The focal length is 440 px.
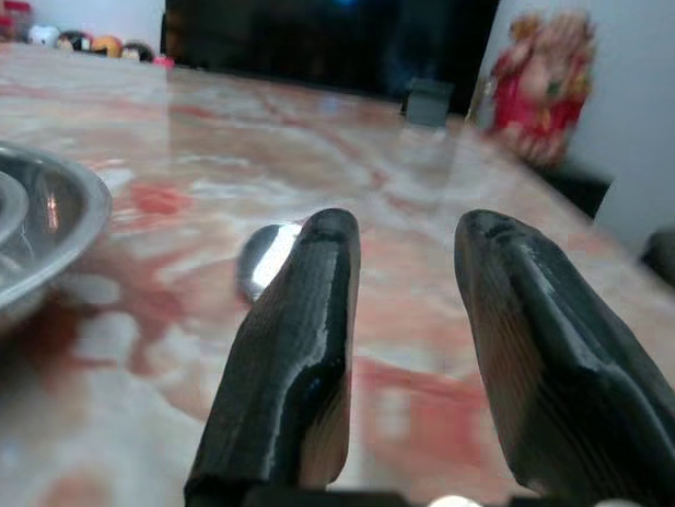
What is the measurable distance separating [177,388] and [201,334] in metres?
0.03

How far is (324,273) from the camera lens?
0.227ft

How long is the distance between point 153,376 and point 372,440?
0.251ft

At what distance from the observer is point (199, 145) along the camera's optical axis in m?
0.43

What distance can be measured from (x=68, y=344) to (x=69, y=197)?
0.06 m

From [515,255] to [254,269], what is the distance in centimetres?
15.6

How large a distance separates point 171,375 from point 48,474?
1.75 inches

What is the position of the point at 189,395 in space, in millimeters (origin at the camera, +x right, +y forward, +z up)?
(-49, 145, -47)

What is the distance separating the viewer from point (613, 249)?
1.130 ft

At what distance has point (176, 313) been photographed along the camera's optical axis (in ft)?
0.60

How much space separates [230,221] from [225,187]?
0.07 meters

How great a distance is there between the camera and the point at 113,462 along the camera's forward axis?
0.12m

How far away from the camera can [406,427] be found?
0.475 ft

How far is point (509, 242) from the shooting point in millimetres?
76

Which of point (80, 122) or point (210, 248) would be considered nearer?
point (210, 248)

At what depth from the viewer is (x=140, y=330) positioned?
0.553ft

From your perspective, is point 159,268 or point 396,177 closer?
point 159,268

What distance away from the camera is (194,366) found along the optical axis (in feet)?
0.51

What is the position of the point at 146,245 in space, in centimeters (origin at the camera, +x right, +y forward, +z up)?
(-10.1, 22.9, 0.4)

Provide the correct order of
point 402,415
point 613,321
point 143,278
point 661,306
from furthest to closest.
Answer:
point 661,306 > point 143,278 > point 402,415 > point 613,321

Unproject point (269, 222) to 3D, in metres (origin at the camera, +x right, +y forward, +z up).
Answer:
(-0.044, 0.282, 0.020)

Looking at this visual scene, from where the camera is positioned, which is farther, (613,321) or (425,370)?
(425,370)

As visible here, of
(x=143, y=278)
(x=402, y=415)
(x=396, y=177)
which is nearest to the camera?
(x=402, y=415)
